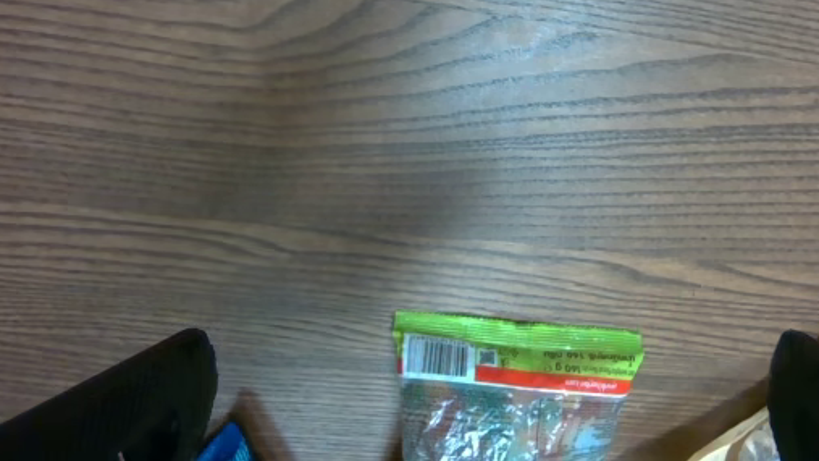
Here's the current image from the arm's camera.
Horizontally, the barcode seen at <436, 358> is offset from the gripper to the left.
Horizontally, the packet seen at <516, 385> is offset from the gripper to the right.
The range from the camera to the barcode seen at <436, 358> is 10.8 in.
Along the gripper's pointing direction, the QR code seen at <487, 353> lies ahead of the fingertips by 5.5 in.
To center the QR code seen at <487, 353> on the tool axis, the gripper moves 0.1 in to the right and 5.4 in down.
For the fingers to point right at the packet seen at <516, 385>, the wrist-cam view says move down.
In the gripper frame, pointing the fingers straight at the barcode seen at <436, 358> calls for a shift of 0.9 in to the left and 5.3 in down.
